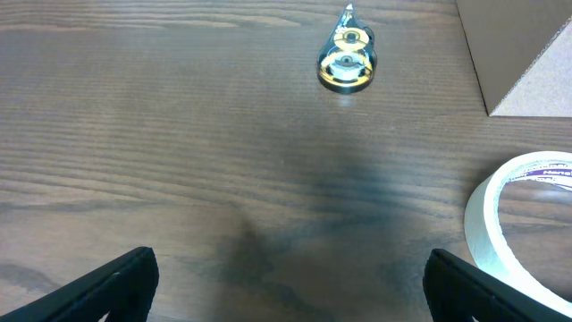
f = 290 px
Operator: Which way should the white tape roll slide to get closer to the centre of the photo, left or right?
Options: left | right
Robot: left
Operator: In an unaltered print of this photo, which half, left or right, should you tell a friend to check for the white tape roll?
Options: left | right
Robot: right
